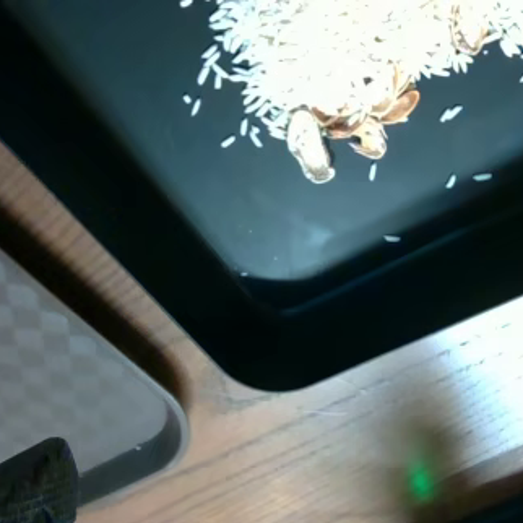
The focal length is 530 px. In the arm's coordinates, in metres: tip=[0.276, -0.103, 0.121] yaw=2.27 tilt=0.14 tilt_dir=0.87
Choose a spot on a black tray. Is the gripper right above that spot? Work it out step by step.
Black tray: pixel (72, 70)
Spot straight below the gripper: (318, 196)
Error right in the image ≈ -0.084 m
Error up in the image ≈ 0.047 m
Image right, in the arm's axes = (cos(yaw), sin(yaw)) = (cos(2.27), sin(2.27)) = (-0.644, 0.765)
Image up, in the arm's axes = (-sin(yaw), cos(yaw)) = (-0.765, -0.644)
Move = error right × image right + error up × image up = -0.084 × (-0.644, 0.765) + 0.047 × (-0.765, -0.644) = (0.018, -0.095) m
Target = tip + move = (0.276, -0.103) + (0.018, -0.095) = (0.294, -0.198) m
Length of the move = √(0.018² + (-0.095)²) = 0.097 m
Lined up (within 0.02 m)? 0.097 ≥ 0.02, so no
